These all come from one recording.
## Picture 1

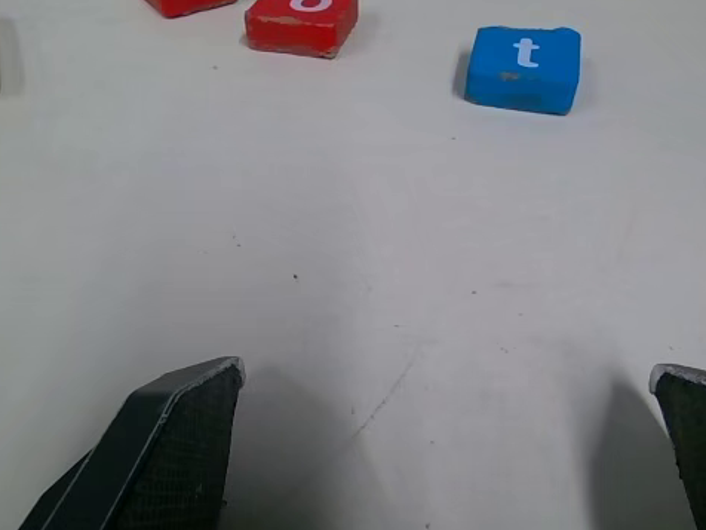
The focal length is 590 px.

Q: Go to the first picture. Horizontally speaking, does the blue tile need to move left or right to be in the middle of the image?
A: left
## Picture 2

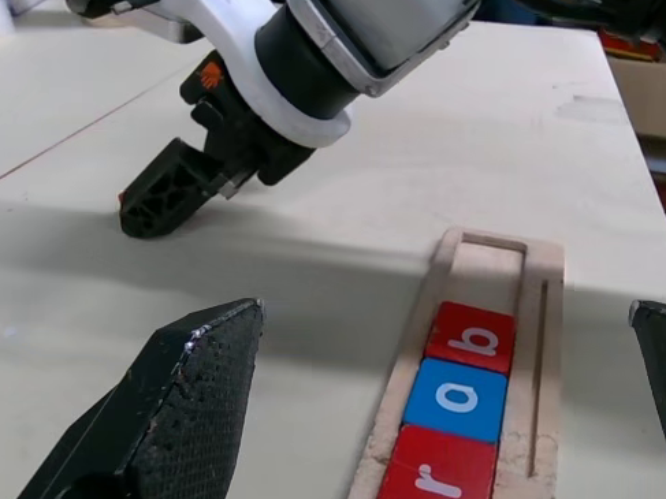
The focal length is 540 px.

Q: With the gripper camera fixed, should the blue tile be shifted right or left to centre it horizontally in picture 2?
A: left
